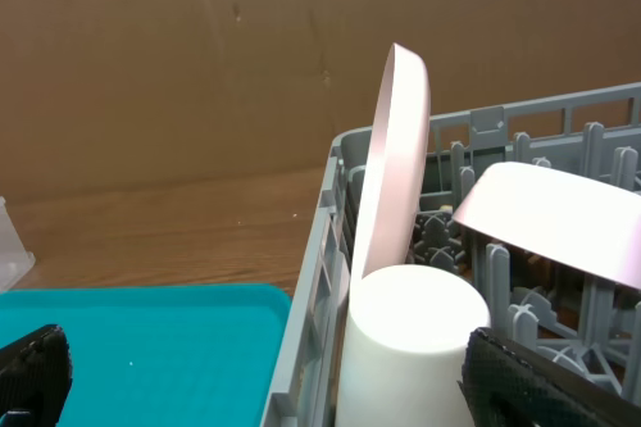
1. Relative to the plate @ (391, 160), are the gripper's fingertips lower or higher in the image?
lower
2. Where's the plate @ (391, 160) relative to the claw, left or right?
right
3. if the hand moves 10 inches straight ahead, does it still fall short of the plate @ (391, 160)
no
